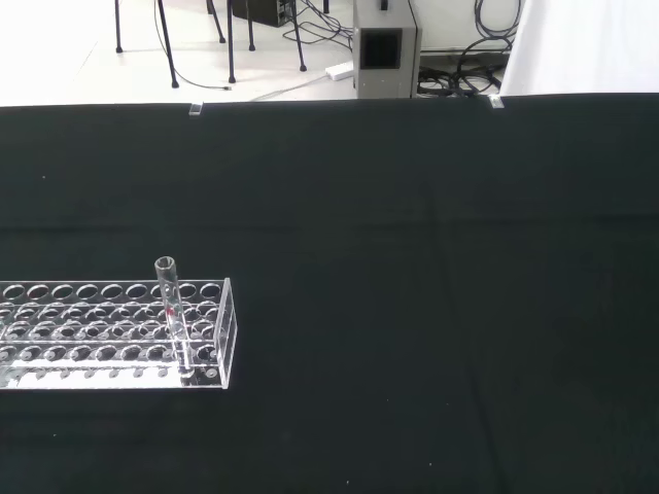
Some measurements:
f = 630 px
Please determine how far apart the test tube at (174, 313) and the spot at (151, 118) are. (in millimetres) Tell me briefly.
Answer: Between the test tube at (174, 313) and the spot at (151, 118), the distance is 546 mm.
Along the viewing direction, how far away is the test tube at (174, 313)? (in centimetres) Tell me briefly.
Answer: In this image, the depth of the test tube at (174, 313) is roughly 57 cm.
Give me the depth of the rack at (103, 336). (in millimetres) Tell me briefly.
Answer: The rack at (103, 336) lies at roughly 655 mm from the camera.
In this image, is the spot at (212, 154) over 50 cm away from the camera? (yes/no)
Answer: Yes
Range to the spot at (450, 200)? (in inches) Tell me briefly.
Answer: Measured from the camera, the spot at (450, 200) is 34 in away.
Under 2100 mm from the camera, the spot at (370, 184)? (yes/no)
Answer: Yes
